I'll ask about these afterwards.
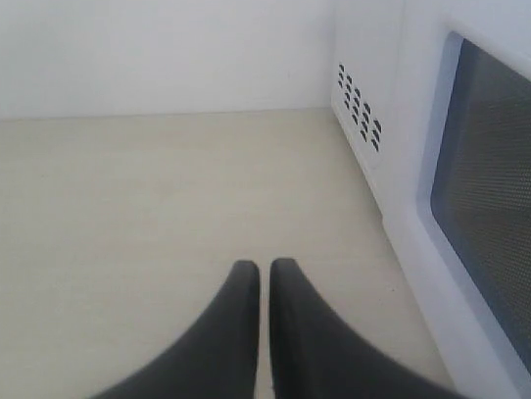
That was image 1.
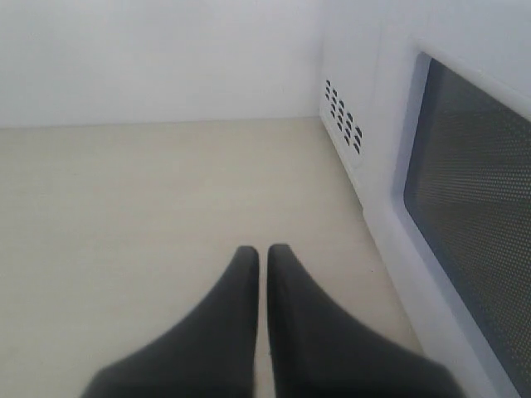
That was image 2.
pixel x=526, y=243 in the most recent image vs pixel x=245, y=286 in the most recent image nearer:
Pixel x=245, y=286 in the most recent image
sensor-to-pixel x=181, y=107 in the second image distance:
0.641 metres
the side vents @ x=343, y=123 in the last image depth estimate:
0.478 metres
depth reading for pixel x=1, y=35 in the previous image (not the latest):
0.575 metres
